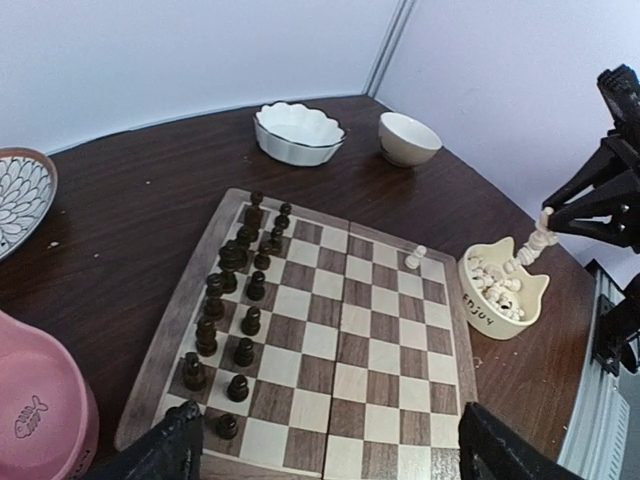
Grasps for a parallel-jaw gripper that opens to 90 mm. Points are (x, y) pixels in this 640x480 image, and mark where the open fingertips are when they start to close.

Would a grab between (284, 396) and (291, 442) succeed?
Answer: No

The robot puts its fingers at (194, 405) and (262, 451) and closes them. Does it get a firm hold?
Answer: Yes

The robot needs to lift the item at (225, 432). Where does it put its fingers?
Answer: [[201, 424], [252, 434]]

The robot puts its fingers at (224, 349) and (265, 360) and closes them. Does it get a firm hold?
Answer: Yes

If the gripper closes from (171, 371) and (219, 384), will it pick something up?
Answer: Yes

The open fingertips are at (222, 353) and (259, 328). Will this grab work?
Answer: No

